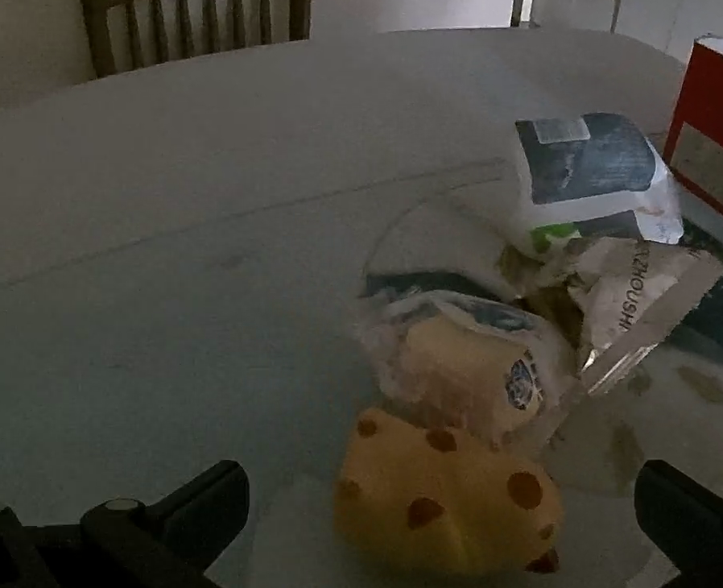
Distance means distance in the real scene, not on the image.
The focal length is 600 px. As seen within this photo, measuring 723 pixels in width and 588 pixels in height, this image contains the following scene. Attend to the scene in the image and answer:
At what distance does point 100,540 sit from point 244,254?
252 millimetres

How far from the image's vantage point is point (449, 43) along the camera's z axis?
598mm

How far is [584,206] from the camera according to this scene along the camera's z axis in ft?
1.003

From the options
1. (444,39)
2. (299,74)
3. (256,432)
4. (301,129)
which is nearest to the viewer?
(256,432)

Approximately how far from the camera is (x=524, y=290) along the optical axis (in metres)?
0.301

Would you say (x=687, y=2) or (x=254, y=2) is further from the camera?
(x=687, y=2)

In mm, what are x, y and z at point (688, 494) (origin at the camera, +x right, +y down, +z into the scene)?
(62, 39, 99)

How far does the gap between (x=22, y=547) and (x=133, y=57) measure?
115.1cm

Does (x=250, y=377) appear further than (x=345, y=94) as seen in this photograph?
No

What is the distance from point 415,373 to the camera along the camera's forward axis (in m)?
0.207

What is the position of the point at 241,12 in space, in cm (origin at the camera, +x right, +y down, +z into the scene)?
(-25.4, -55.8, 110.1)

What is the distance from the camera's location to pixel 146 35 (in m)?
1.054

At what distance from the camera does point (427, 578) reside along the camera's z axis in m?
0.190

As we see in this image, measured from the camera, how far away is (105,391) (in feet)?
0.821

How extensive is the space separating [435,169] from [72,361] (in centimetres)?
25.4

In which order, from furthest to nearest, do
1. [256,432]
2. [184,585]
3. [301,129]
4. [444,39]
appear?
1. [444,39]
2. [301,129]
3. [256,432]
4. [184,585]

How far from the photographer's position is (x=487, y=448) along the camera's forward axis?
0.180 m

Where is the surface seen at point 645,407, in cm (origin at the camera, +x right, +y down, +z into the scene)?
(12.4, 5.0, 24.2)

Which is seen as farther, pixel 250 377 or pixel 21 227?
pixel 21 227

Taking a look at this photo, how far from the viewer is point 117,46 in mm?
1046

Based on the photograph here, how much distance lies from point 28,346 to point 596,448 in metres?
0.269

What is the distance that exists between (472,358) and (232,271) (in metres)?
0.156

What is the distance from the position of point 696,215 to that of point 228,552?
0.352 m
